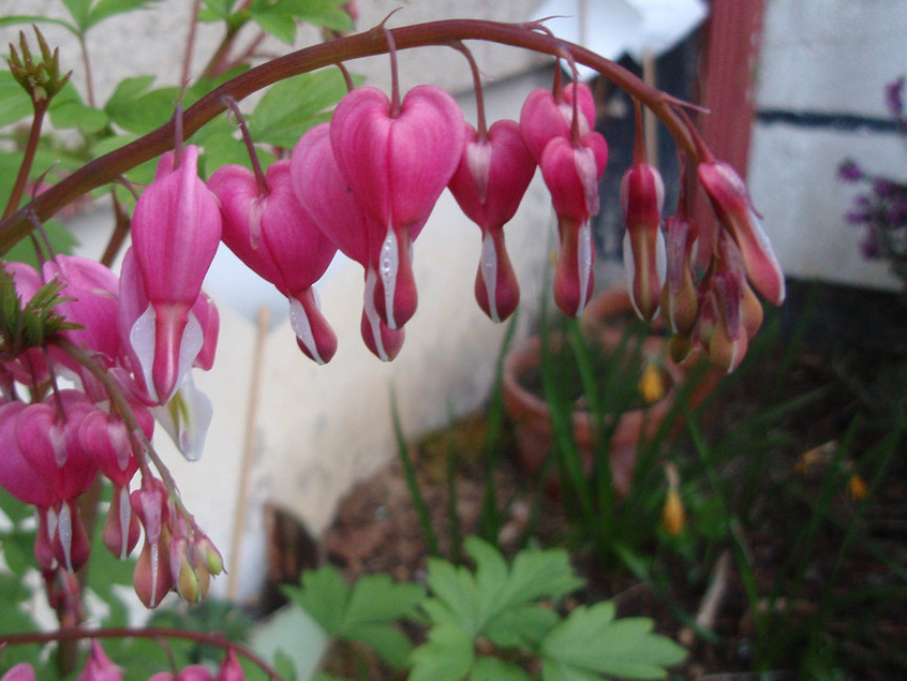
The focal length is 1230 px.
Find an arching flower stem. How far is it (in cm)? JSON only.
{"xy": [198, 119], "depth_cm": 21.5}
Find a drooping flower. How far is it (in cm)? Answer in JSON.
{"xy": [171, 265], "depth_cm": 20.5}
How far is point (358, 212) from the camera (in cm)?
20.6
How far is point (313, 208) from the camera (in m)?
0.208
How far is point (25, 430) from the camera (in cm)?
21.7
